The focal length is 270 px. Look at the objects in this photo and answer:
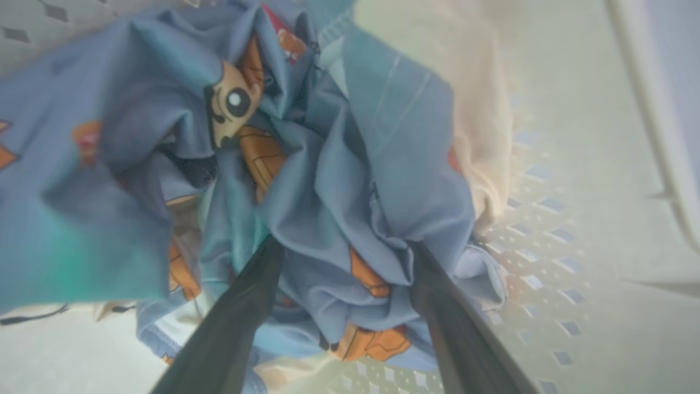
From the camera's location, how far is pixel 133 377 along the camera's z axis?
0.14m

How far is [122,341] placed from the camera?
14.5 cm

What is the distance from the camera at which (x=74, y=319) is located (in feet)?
0.43

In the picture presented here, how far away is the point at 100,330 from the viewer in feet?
0.46

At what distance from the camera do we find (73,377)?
12.8 centimetres

